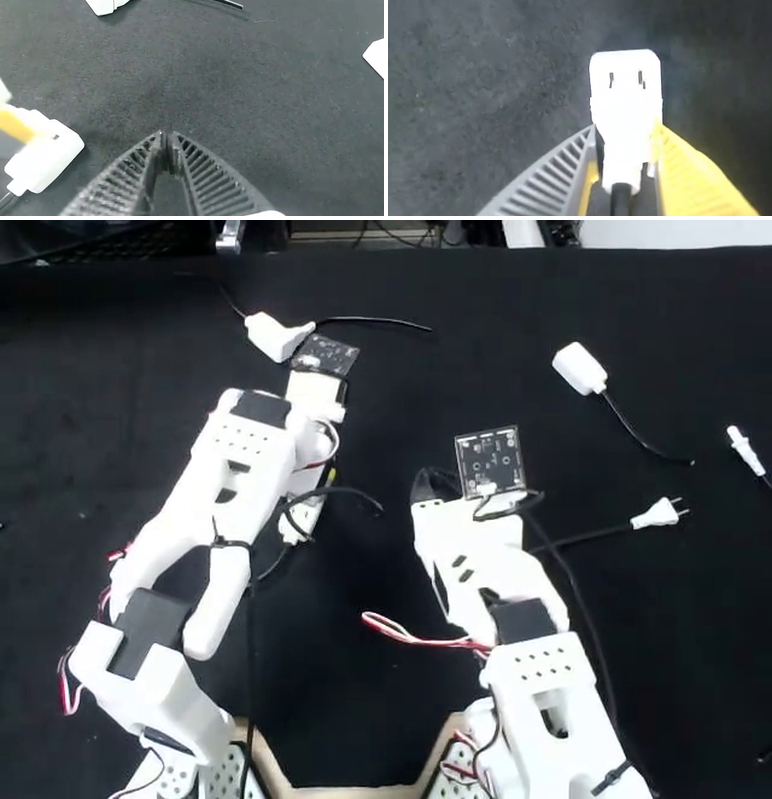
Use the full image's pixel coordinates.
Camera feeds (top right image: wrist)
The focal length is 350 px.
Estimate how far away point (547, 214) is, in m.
0.086
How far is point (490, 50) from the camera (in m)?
0.160
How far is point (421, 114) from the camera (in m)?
0.170
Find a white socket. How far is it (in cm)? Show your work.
Position in the image: (625, 85)
Edge pixels: (624, 50), (628, 184)
Apparent size = sqrt((628 - 624)^2 + (184 - 50)^2) = 134 px
Real size: about 5.1 cm
Distance from the camera = focal length * real size / apparent size = 350 * 5.1 / 134 = 13.3 cm
